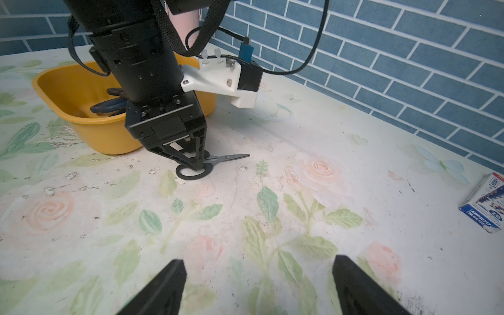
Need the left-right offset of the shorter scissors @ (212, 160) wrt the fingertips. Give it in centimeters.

Compared with the fingertips, the shorter scissors @ (212, 160) sits off to the side by 7.0 cm to the left.

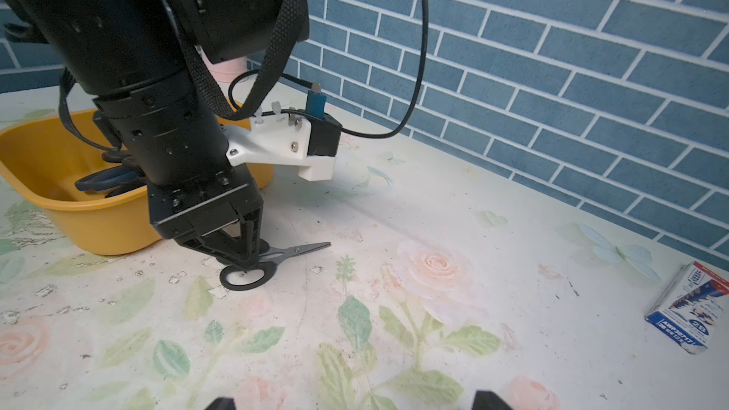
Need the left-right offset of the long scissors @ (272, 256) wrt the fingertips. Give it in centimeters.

Compared with the fingertips, the long scissors @ (272, 256) sits off to the side by 8.1 cm to the left.

